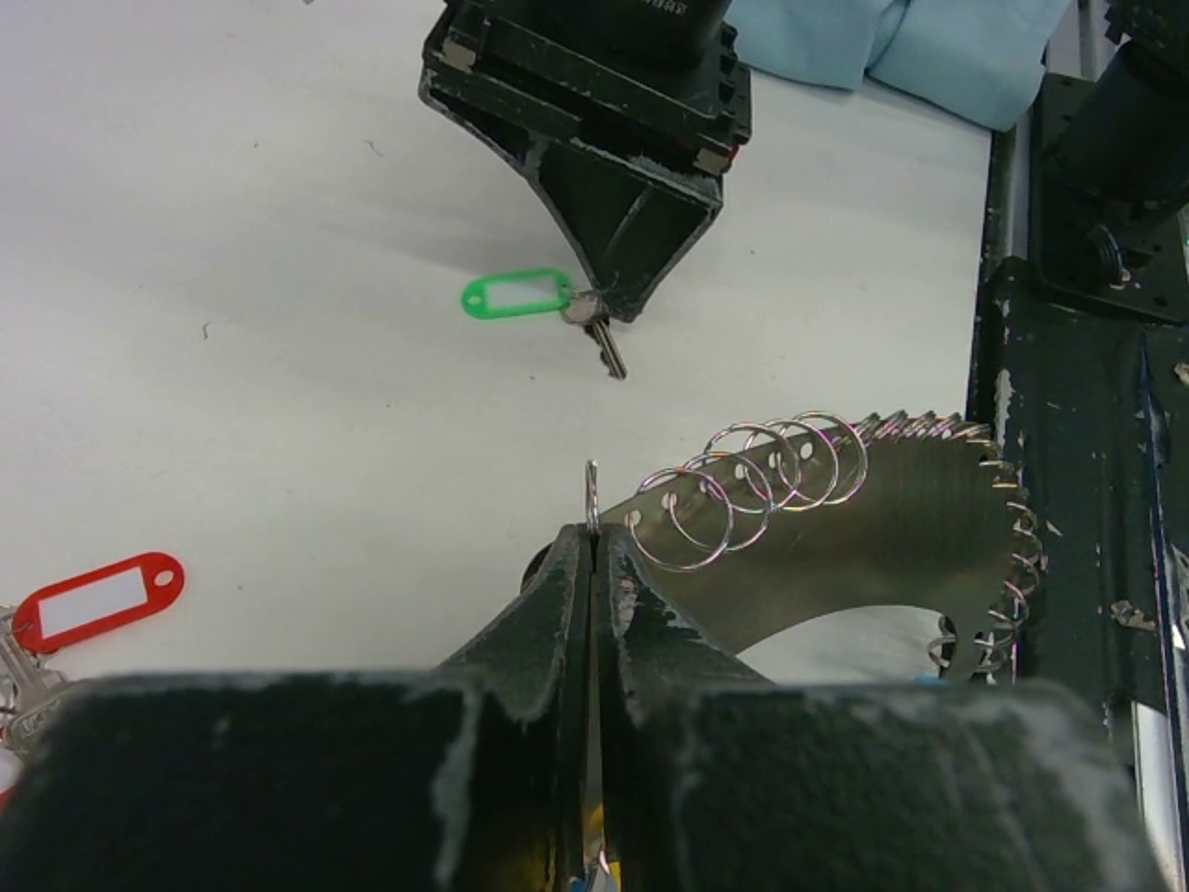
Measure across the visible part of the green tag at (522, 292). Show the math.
True size ≈ 4.9 cm
Endpoints: (461, 301), (572, 286)
Size in pixels = √((572 − 461)² + (301 − 286)²) = 112 px
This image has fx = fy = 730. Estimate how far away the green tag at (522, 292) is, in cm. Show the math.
Distance from the camera = focal length × true size / size in pixels = 730 × 4.9 / 112 = 31.9 cm
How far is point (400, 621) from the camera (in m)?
0.236
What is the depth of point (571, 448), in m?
0.277
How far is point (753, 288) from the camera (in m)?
0.331
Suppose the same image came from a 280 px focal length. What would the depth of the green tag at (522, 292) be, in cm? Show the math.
Distance from the camera = focal length × true size / size in pixels = 280 × 4.9 / 112 = 12.2 cm
